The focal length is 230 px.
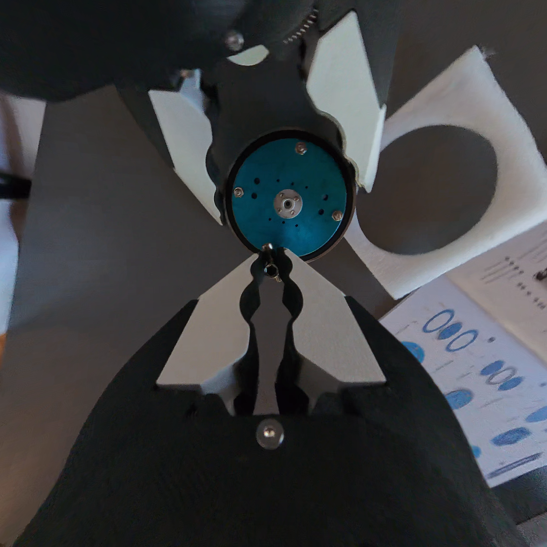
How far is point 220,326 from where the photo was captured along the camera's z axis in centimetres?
8.2

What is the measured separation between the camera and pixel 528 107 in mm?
151

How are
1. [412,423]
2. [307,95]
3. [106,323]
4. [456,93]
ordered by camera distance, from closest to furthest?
[412,423] → [307,95] → [456,93] → [106,323]

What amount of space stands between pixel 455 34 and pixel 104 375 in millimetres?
438

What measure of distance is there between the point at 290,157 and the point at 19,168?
23.4 cm

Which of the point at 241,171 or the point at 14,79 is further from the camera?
the point at 241,171

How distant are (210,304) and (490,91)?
0.201m

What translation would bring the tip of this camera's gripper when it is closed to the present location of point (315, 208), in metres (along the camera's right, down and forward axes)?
(0.031, -0.033, 0.009)

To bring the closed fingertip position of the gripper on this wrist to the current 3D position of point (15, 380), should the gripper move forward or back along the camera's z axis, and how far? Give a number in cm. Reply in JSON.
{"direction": "forward", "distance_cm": 14.0}

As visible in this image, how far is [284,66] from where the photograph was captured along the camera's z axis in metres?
0.155

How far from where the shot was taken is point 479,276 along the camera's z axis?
0.190 meters

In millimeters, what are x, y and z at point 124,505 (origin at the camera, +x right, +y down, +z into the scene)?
(-26, 41, 41)

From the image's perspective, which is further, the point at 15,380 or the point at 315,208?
the point at 15,380

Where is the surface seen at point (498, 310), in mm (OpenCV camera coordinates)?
(197, 32, 201)

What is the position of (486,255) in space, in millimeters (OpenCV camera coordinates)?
(166, -14, 180)

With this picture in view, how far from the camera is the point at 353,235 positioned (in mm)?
183

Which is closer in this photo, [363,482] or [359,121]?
[363,482]

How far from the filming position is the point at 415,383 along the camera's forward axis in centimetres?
6.4

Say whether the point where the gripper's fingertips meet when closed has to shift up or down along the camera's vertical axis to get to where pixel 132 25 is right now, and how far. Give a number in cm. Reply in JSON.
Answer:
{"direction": "up", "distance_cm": 2.5}

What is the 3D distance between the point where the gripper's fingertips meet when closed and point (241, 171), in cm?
6.1

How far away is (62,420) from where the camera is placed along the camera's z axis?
31.4 cm

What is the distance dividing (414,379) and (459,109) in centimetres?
17.7

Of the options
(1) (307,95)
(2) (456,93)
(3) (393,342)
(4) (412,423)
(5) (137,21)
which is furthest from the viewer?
(2) (456,93)

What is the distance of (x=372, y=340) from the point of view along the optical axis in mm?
77

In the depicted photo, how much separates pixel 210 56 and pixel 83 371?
34.5 centimetres

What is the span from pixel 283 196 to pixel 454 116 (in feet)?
0.403

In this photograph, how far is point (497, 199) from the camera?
0.158 metres
